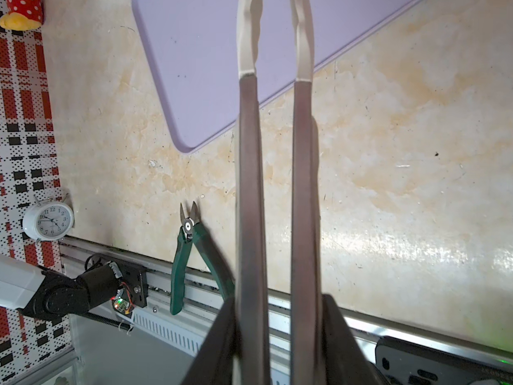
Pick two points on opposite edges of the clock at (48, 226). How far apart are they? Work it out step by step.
True size ~ 8.4 cm
Opposite edges: (48, 201), (48, 240)
Size in the image = 240 - 201 = 39 px
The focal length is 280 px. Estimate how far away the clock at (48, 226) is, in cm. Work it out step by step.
Distance from the camera = focal length * true size / size in the image = 280 * 8.4 / 39 = 60.3 cm
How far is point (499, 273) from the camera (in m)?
0.215
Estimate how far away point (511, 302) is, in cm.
21.2
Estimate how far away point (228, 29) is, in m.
0.341
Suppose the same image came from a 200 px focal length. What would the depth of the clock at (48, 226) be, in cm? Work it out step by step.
Distance from the camera = focal length * true size / size in the image = 200 * 8.4 / 39 = 43.1 cm
